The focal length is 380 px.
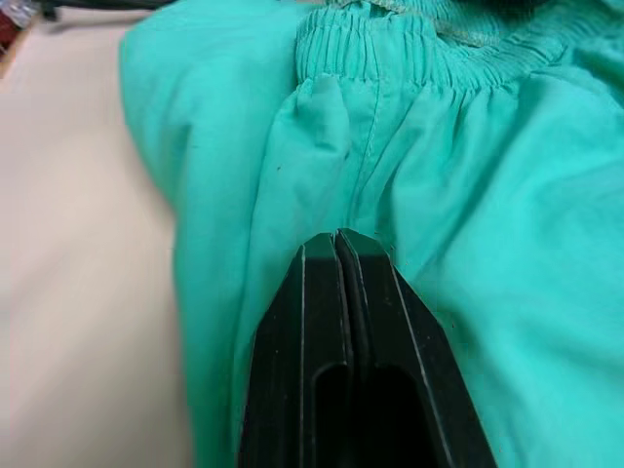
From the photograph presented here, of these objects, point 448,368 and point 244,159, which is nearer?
point 448,368

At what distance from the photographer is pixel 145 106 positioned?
0.415 ft

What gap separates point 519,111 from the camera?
4.84 inches

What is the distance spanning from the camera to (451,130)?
0.396 ft

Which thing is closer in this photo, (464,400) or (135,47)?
(464,400)

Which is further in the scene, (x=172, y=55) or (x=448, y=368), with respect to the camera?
(x=172, y=55)

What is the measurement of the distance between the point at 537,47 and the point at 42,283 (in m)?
0.190

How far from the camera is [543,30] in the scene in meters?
0.144

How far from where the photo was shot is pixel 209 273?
91mm

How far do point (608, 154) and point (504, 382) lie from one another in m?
0.088

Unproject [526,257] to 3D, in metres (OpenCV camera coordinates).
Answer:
(0.055, 0.007, 0.097)

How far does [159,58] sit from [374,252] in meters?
0.111

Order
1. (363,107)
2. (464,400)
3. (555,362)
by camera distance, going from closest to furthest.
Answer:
1. (464,400)
2. (555,362)
3. (363,107)

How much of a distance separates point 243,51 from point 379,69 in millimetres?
46

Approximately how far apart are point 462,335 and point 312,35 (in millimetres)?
102

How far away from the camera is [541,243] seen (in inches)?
3.97

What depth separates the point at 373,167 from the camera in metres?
0.112

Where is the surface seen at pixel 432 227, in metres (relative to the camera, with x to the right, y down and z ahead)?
(0.032, -0.001, 0.101)

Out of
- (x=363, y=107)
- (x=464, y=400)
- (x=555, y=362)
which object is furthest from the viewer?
(x=363, y=107)

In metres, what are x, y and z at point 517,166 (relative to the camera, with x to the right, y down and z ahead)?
(0.059, -0.019, 0.110)

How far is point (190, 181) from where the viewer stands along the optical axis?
0.325ft

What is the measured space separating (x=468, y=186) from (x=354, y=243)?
0.050 meters

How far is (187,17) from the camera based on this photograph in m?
0.158
